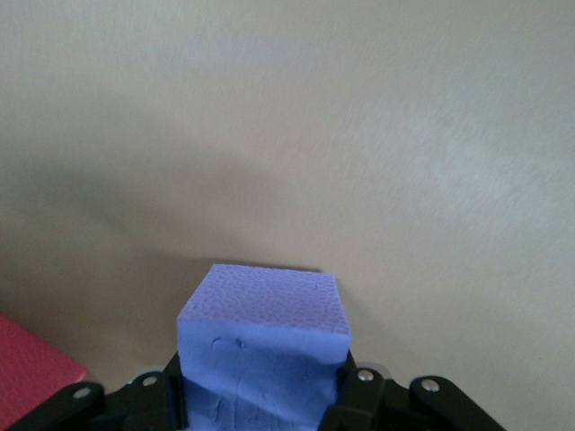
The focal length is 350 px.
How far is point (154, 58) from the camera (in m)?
0.17
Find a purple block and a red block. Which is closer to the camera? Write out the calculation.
Purple block: pixel (264, 336), depth ≈ 11.0 cm
Red block: pixel (34, 370), depth ≈ 16.9 cm
Comparison: 11.0 < 16.9
Closer: purple block
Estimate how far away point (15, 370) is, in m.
0.16
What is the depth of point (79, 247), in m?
0.18
